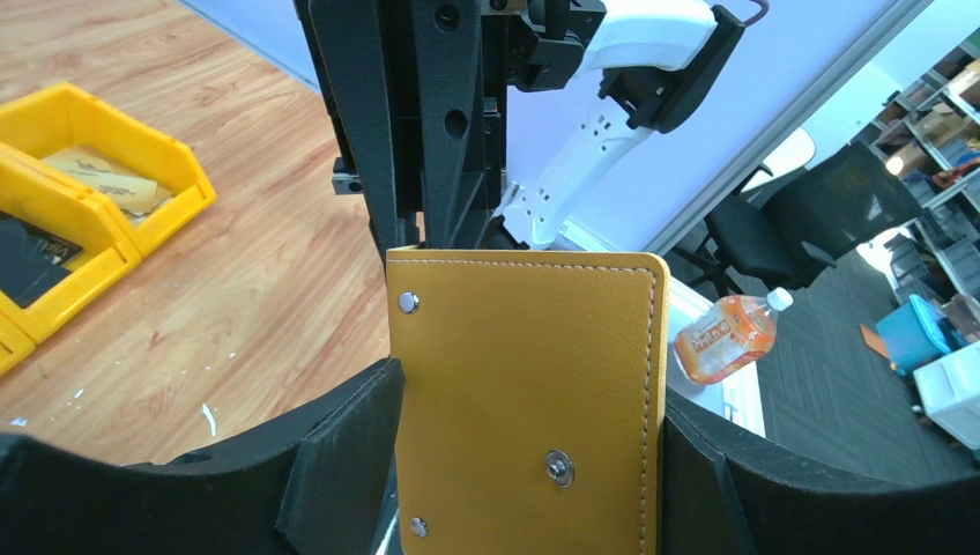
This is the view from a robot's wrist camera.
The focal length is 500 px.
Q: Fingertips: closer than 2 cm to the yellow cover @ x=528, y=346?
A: No.
